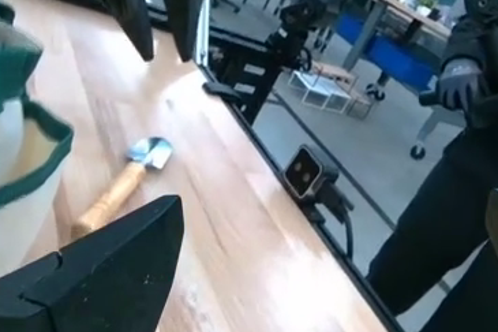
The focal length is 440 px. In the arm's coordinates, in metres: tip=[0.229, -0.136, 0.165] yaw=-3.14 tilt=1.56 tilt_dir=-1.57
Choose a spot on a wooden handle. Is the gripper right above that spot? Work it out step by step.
Wooden handle: at (101, 212)
Going straight down, the gripper lands: below the image
Offset right in the image ~ -0.083 m
Offset up in the image ~ 0.167 m
Image right, in the arm's axes = (cos(yaw), sin(yaw)) = (cos(-3.14), sin(-3.14)) = (-1.000, -0.002)
Image up, in the arm's axes = (-sin(yaw), cos(yaw)) = (0.002, -1.000)
Move = offset right * image right + offset up * image up = -0.083 * (-1.000, -0.002) + 0.167 * (0.002, -1.000) = (0.083, -0.167) m
New position = tip + move = (0.229, -0.136) + (0.083, -0.167) = (0.312, -0.303) m
Distance to move = sqrt(0.083**2 + (-0.167)**2) = 0.186 m
Lined up (within 0.02 m)? 0.186 >= 0.02, so no
